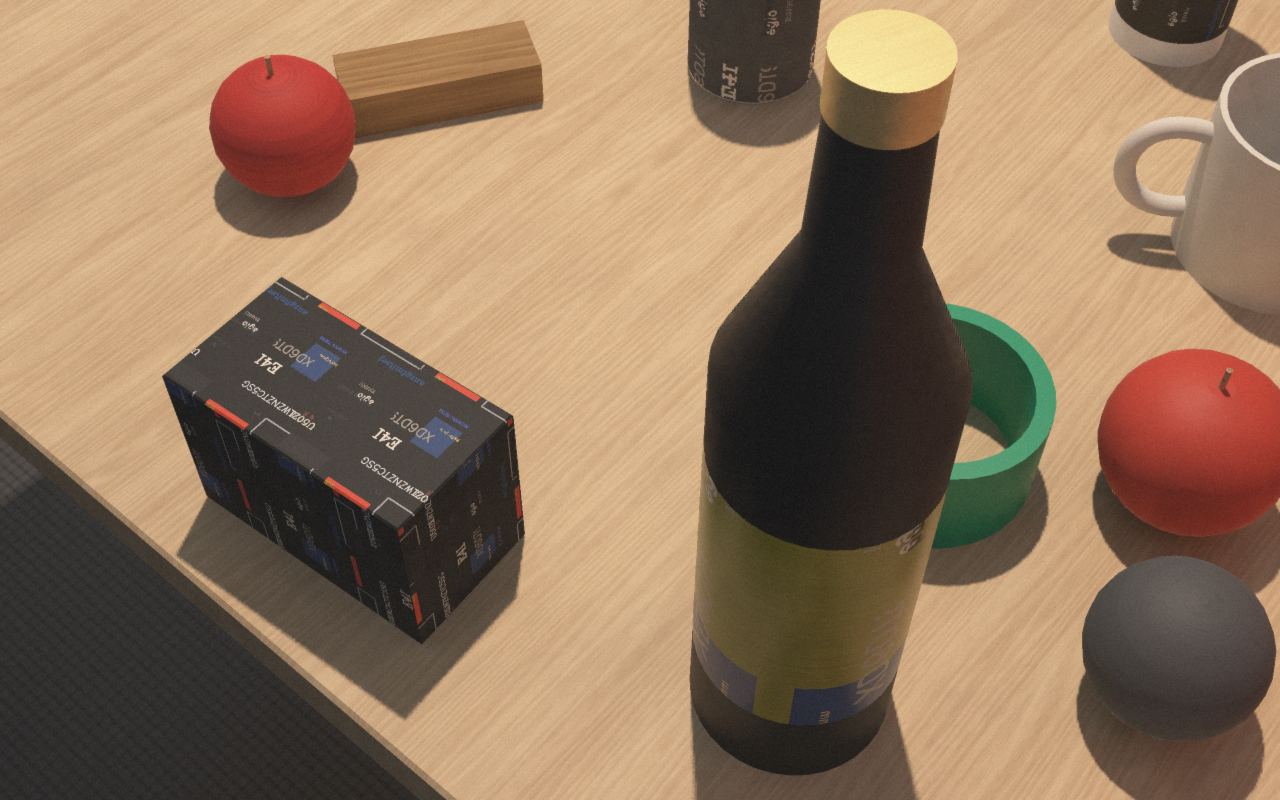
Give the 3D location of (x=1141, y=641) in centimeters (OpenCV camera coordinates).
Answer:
(17.4, 8.4, 53.7)

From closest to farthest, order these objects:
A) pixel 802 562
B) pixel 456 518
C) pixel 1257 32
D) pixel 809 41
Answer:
pixel 802 562
pixel 456 518
pixel 809 41
pixel 1257 32

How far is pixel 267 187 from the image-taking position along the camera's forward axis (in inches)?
28.63

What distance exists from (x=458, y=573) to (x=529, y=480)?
6.7 cm

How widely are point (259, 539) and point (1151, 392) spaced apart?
0.360 metres

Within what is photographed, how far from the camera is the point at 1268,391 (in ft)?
1.955

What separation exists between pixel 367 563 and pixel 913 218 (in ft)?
0.918

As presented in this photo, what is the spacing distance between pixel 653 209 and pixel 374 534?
0.263m

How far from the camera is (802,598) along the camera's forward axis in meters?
0.471

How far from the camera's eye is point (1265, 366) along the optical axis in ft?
2.261

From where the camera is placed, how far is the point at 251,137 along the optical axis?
2.325 ft

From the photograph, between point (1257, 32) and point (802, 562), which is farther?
point (1257, 32)

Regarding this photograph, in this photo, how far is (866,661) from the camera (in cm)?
50.8

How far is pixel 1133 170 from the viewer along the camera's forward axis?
2.324 ft

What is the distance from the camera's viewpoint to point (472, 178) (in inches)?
30.06

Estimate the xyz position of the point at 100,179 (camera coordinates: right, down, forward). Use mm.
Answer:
(-266, -109, 762)

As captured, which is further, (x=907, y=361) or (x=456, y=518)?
(x=456, y=518)
